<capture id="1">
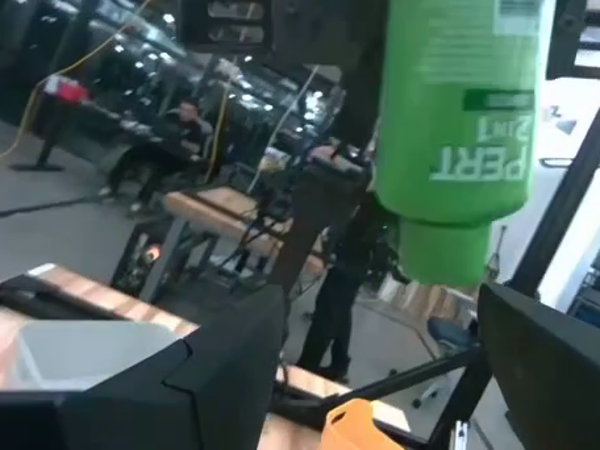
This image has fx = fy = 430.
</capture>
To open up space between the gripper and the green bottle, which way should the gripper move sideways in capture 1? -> left
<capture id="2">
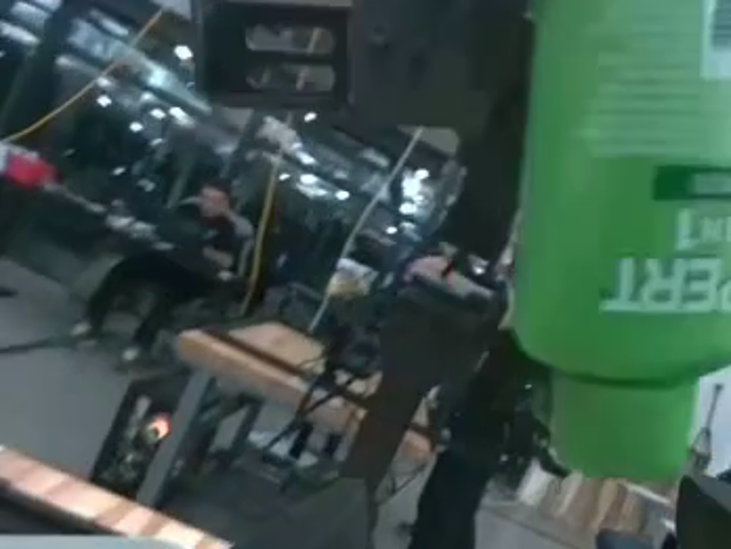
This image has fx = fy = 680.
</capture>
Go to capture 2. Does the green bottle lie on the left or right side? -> right
